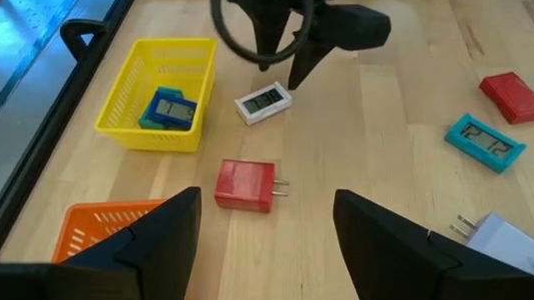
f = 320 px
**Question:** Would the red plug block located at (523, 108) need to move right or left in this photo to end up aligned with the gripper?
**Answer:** left

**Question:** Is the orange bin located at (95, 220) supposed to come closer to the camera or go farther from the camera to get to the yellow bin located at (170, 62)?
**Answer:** farther

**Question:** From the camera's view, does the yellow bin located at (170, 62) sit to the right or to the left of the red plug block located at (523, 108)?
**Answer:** left

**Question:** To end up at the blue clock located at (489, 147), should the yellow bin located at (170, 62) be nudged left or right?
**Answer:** right

